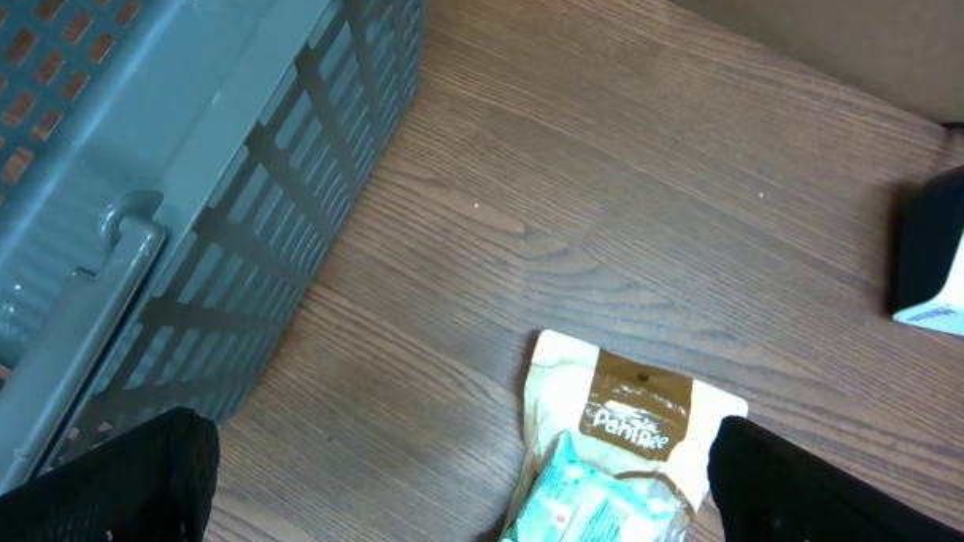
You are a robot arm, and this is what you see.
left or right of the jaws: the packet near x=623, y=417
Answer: Right, judging by the image.
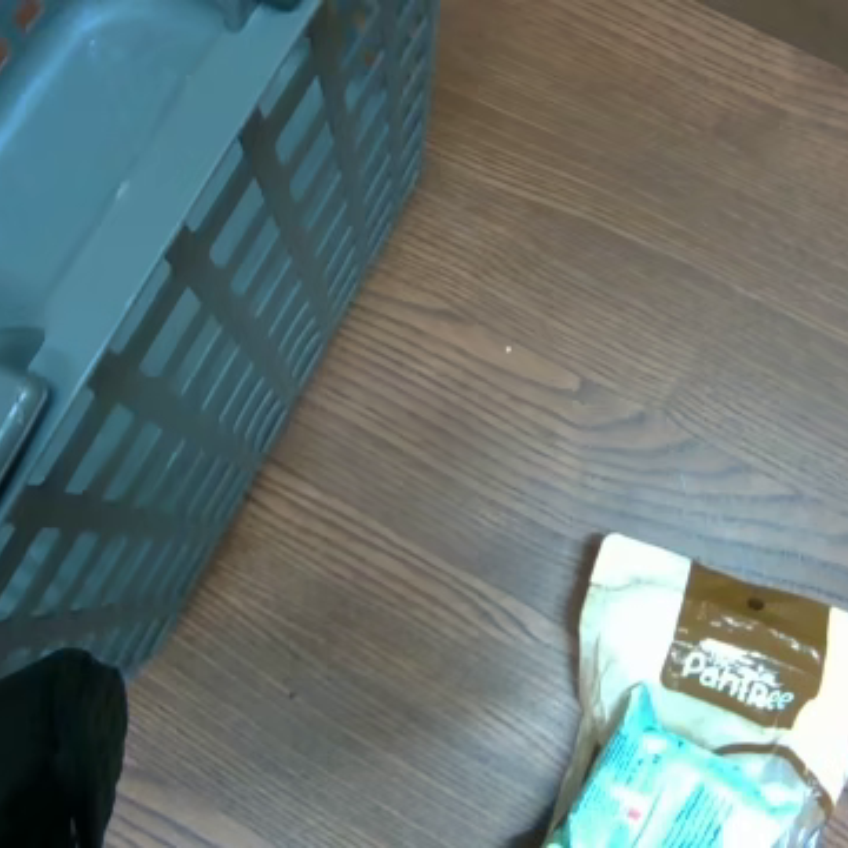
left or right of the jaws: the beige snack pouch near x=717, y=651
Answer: Right, judging by the image.
